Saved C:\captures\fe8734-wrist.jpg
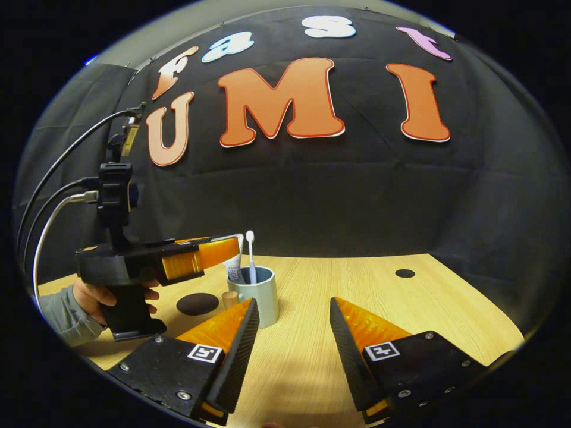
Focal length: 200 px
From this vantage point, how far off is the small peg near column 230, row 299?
19.4 centimeters
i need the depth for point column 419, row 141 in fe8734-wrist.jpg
34.6 centimeters
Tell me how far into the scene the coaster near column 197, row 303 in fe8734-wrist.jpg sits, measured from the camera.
29.0 centimeters
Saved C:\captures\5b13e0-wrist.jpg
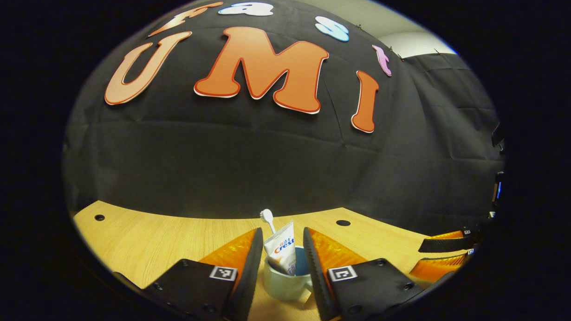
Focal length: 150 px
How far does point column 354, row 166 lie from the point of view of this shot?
58.1 centimeters
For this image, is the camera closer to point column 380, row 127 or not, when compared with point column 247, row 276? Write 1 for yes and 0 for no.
0
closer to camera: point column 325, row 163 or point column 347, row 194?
point column 325, row 163
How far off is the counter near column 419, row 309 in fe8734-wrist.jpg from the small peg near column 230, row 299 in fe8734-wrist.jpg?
29.1 centimeters
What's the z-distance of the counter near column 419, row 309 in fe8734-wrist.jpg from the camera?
21.3 centimeters
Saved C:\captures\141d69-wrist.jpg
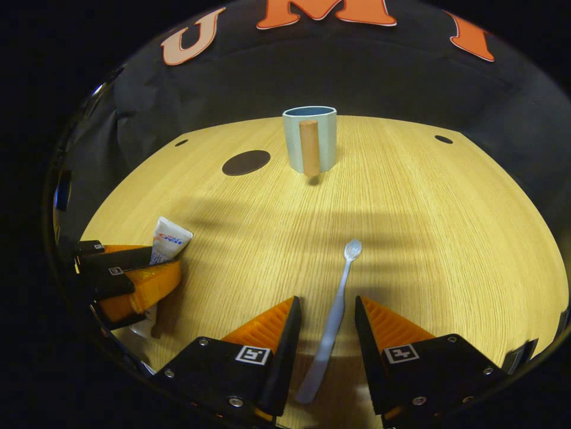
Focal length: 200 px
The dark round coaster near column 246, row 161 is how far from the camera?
32.1 centimeters
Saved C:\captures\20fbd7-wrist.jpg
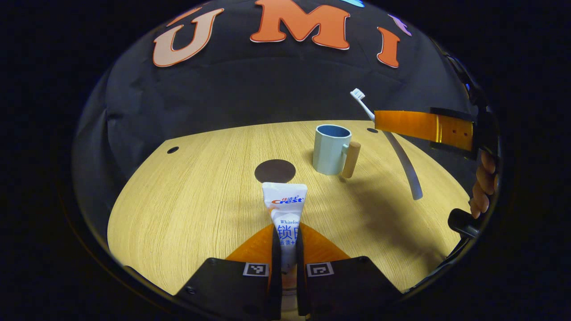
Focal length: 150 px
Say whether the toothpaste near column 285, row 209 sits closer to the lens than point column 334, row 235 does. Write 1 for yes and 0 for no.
1
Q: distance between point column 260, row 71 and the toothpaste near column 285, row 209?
48.7 centimeters
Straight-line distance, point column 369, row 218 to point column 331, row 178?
13.5 centimeters
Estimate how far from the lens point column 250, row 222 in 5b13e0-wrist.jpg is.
45.5 centimeters
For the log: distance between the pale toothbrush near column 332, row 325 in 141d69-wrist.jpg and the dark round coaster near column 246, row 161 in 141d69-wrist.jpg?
30.2 centimeters
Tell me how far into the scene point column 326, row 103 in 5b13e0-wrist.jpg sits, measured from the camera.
45.9 centimeters
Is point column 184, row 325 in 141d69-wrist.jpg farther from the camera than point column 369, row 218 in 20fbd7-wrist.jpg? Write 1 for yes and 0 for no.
0
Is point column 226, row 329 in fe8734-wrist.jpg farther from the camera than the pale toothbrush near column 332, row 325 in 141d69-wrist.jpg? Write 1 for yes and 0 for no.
0
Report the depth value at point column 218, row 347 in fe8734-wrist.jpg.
6.4 centimeters
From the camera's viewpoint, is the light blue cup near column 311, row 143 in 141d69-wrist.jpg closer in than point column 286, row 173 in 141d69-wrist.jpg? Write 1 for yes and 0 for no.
1
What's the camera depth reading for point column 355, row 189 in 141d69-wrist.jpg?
22.5 centimeters
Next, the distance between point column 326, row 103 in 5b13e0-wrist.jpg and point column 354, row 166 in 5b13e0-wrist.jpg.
31.4 centimeters
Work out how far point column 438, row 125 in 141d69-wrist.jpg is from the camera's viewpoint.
36.9 centimeters
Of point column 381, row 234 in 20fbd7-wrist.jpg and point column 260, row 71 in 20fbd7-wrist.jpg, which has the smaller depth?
point column 381, row 234 in 20fbd7-wrist.jpg
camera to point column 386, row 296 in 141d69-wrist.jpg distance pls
12.4 centimeters
